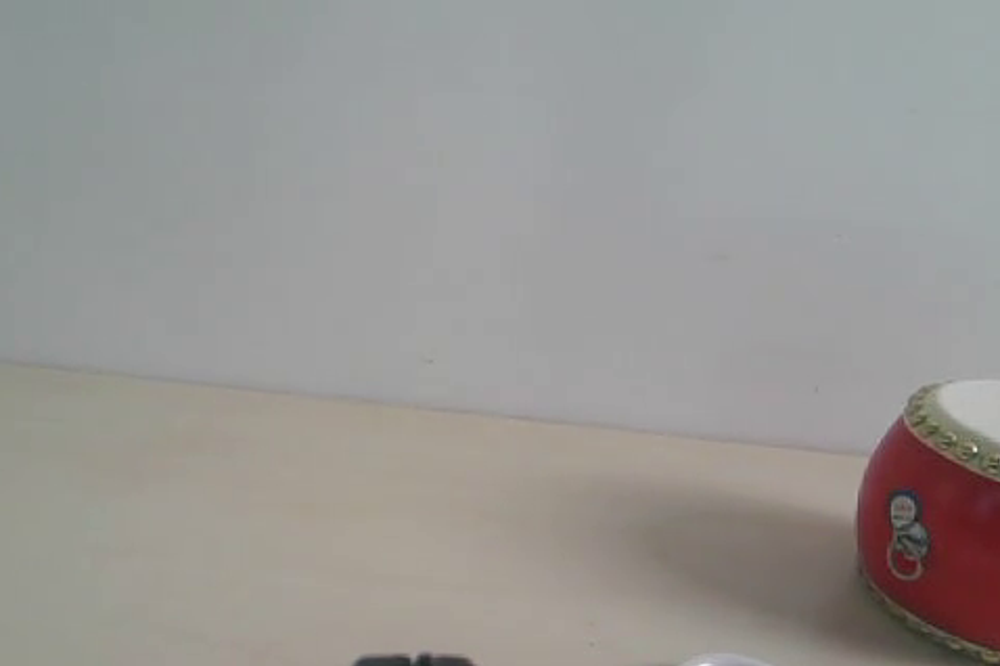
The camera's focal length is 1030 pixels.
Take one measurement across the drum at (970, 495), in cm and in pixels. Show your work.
Real size ≈ 13.4 cm
Opposite edges: (970, 382), (970, 654)
Apparent size = 654 - 382 = 272 px
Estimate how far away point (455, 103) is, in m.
0.608
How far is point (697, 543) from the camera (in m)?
0.572
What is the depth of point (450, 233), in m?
0.645
